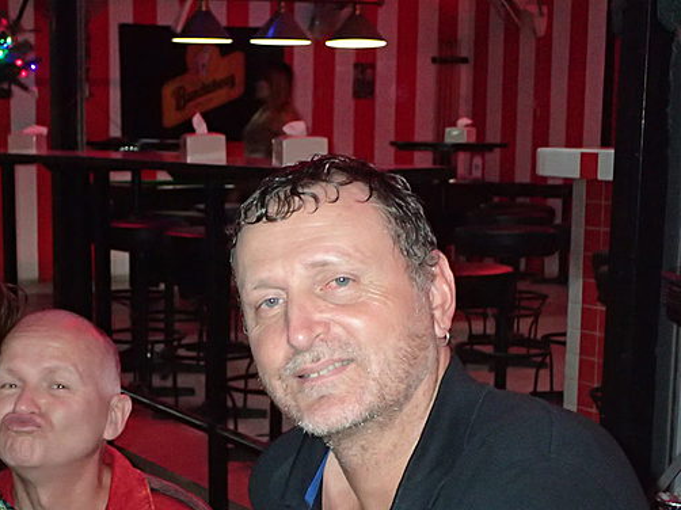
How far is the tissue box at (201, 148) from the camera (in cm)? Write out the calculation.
Edges: (182, 148), (226, 148)
True span ≈ 13.3 cm
Span in pixels = 226 − 182 = 44 px
Focal length ≈ 1440 px
Distance from the camera = focal length × true span / span in pixels = 1440 × 13.3 / 44 = 435.3 cm
